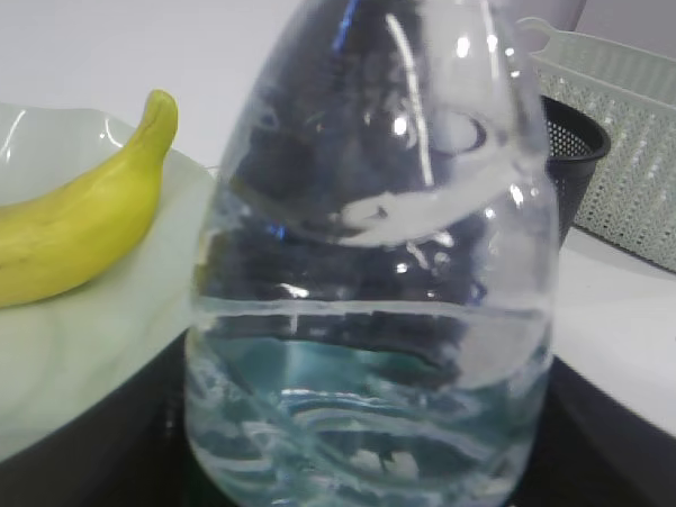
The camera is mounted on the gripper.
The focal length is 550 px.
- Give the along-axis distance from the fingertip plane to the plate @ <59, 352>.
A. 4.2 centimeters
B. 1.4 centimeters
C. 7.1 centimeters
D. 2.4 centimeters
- C
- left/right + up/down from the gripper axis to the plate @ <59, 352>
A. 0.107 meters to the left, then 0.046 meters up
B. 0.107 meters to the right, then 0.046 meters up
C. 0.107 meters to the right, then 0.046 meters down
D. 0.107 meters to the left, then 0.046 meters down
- D
